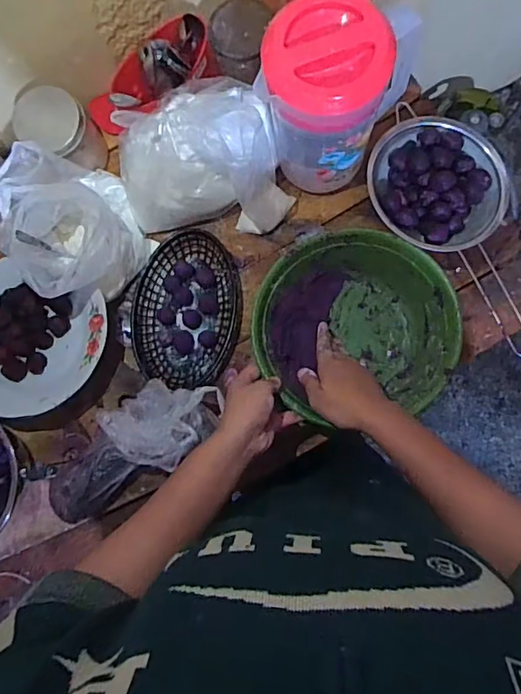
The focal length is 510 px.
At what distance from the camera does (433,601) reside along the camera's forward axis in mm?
278

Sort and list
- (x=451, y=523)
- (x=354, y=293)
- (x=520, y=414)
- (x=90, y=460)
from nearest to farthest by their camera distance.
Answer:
(x=451, y=523), (x=90, y=460), (x=354, y=293), (x=520, y=414)

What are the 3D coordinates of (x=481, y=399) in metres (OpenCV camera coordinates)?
(0.614, 0.146, 1.423)

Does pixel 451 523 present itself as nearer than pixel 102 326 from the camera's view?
Yes

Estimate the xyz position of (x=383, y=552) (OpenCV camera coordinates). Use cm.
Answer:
(7.7, 12.8, 32.0)

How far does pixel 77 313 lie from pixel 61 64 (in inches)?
13.29

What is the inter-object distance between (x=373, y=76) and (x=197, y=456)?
0.414 m

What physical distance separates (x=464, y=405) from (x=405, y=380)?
0.856 meters

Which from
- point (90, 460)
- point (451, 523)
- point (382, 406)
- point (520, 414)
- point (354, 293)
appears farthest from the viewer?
point (520, 414)

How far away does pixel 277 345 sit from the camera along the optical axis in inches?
25.71

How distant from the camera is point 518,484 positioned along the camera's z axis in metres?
1.407

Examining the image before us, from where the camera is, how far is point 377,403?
0.554 metres

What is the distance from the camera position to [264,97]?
20.65 inches

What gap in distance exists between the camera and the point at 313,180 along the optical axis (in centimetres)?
66.5

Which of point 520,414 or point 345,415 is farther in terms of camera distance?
point 520,414

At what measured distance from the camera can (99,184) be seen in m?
0.724

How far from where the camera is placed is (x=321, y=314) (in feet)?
2.271

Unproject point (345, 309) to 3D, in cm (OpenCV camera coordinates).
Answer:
(11.5, -5.1, 69.4)

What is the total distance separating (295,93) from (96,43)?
1.145ft

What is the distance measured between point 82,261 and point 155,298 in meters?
0.137

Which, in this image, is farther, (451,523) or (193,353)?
(193,353)

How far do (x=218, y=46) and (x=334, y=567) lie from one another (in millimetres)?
607

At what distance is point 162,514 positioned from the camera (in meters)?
0.491
